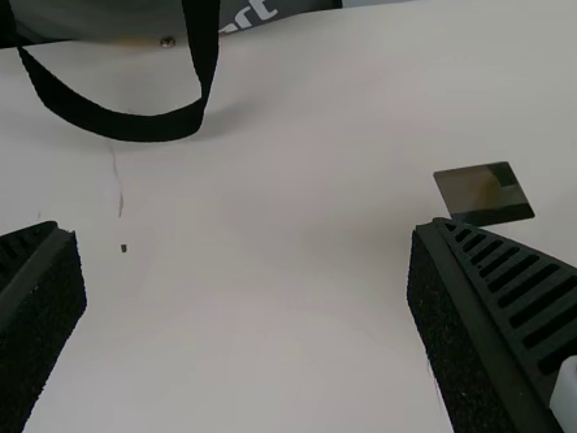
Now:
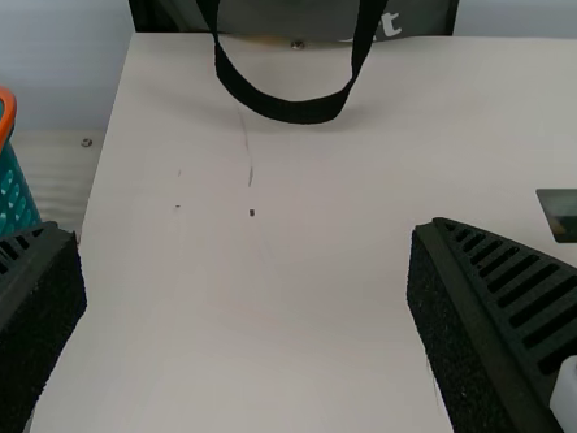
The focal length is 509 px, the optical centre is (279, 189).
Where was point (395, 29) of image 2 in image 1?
[270, 11]
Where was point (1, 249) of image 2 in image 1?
on the gripper
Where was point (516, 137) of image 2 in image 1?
[409, 115]
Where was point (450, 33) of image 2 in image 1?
[338, 4]
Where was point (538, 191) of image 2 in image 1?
[435, 174]
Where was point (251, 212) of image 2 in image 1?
[123, 247]
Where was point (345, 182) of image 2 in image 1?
[226, 196]
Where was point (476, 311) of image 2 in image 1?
on the gripper
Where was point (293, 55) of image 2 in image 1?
[161, 55]
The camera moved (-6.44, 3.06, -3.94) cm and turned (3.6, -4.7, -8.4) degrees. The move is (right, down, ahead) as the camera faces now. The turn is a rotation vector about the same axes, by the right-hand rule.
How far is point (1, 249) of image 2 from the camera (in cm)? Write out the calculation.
Match in image 1: it moves with the camera, so can't triangulate
Estimated depth ≈ 10.4 cm
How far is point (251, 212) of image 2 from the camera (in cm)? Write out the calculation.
Match in image 1: (123, 247)
Lens distortion: small
With the camera's turn undone = (123, 247) rotated by (-3.6, 4.7, 8.4) degrees = (158, 258)
Disparity in x = 158 - 251 = -93 px
Pixels from centre = 158 - 279 = -121 px
Depth = (focal length × move right - pixels from centre × move ahead) / disparity = (509 × (-6.44) - (-121) × (-3.94)) / (-93) = (-3277.96 - 476.74) / (-93) = -3754.7 / (-93) = 40.4 cm
